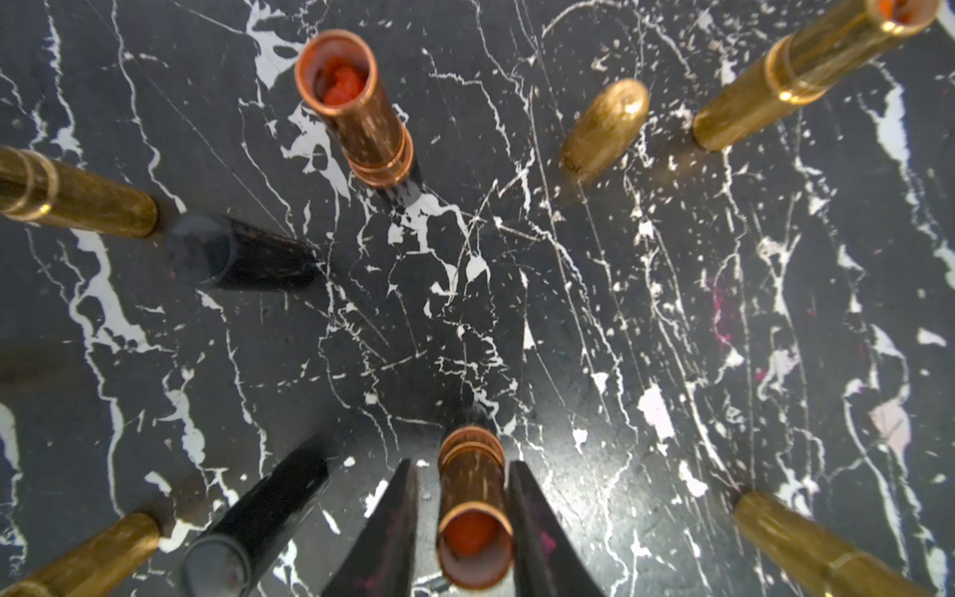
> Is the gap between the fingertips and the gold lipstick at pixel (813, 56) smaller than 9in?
yes
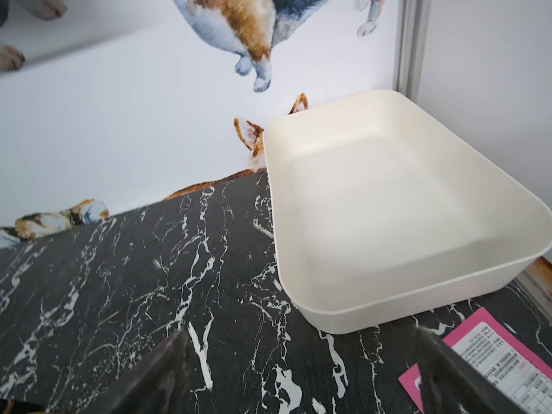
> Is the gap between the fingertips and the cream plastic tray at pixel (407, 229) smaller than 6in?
no
